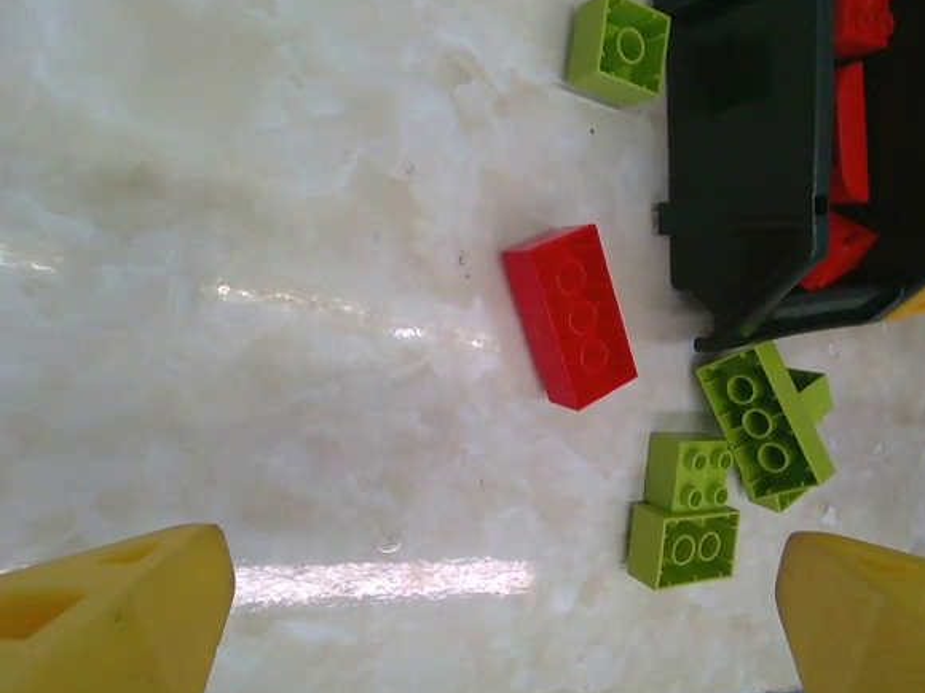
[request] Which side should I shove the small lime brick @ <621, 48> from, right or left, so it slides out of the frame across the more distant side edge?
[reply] Right
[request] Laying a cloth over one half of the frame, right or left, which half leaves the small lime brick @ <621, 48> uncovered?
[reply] Left
